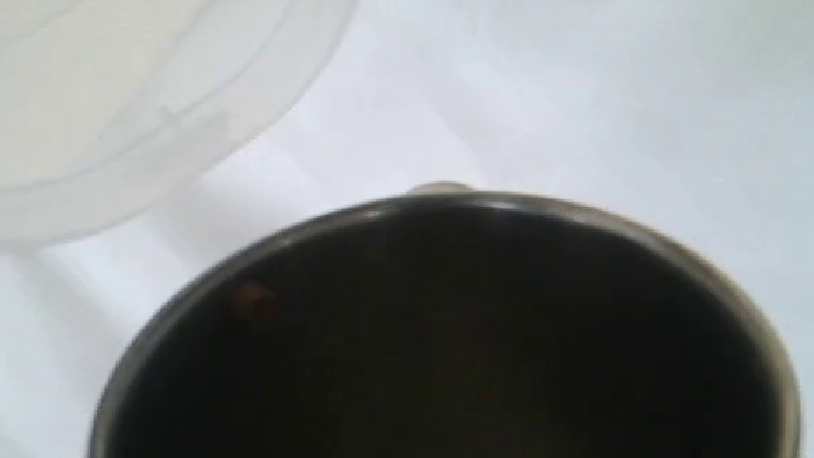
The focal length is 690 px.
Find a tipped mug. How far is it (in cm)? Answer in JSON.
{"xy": [446, 419], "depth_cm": 13.2}
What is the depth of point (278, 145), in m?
0.387
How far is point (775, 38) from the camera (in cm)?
32.1
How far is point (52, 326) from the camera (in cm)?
43.1
